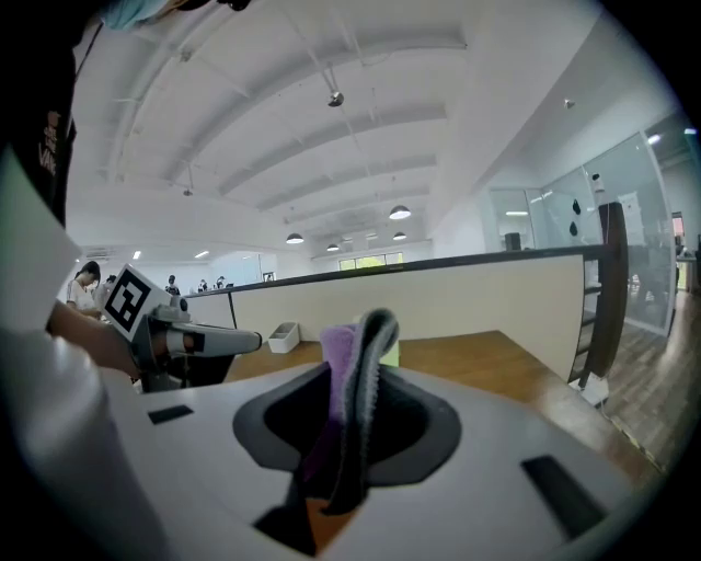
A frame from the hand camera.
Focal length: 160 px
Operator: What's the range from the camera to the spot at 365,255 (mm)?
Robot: about 6105 millimeters
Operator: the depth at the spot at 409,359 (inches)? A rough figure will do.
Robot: about 18 inches
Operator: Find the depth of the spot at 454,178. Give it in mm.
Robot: about 2802 millimeters
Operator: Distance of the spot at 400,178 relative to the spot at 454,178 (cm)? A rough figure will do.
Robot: about 158 centimeters
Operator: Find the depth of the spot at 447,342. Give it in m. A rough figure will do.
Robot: about 0.50 meters
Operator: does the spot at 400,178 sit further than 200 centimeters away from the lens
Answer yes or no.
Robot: yes
